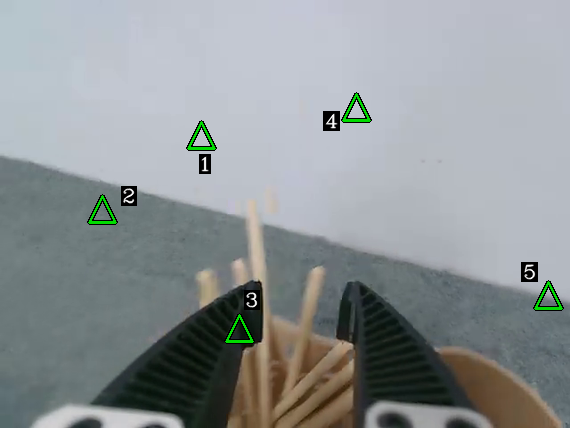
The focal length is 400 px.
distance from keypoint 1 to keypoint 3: 30.3 centimetres.
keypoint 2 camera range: 40.2 centimetres.
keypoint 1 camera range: 38.4 centimetres.
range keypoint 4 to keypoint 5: 30.5 centimetres.
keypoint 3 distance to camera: 11.1 centimetres.
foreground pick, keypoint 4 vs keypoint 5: Keypoint 4.
